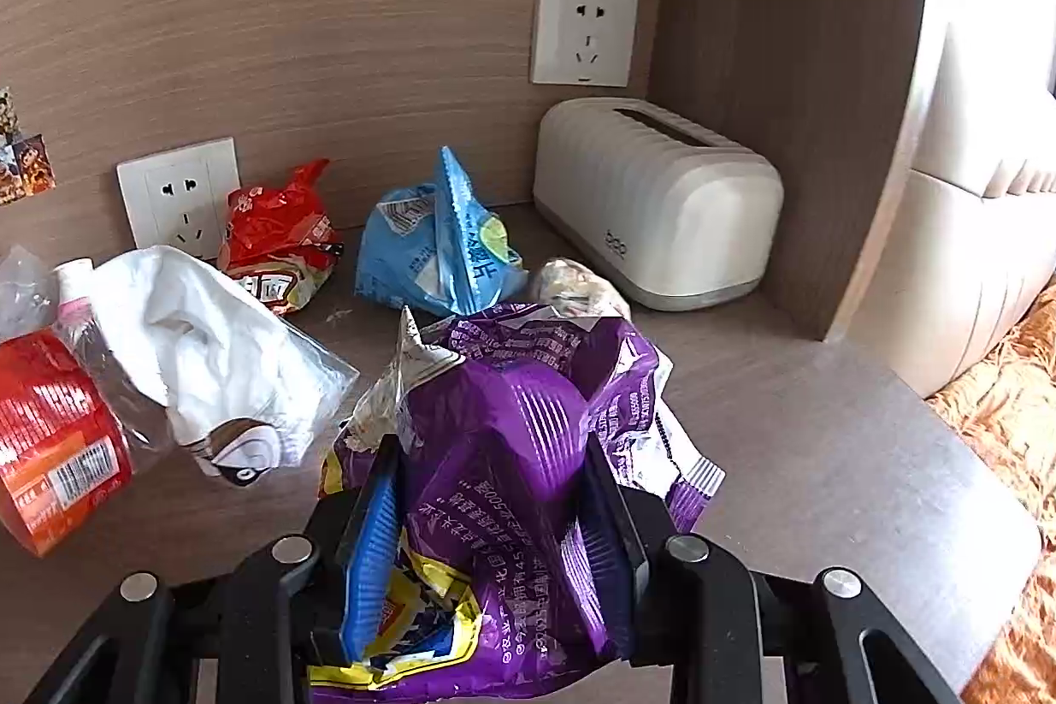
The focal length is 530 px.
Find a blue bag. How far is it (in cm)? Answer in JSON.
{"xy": [432, 251], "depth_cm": 24.8}
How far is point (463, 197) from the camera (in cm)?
25.1
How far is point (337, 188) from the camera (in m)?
0.350
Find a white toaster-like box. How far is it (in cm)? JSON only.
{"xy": [669, 208], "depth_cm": 26.1}
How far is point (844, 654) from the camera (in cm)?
4.8
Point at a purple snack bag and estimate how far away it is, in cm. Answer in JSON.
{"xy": [493, 405], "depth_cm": 9.2}
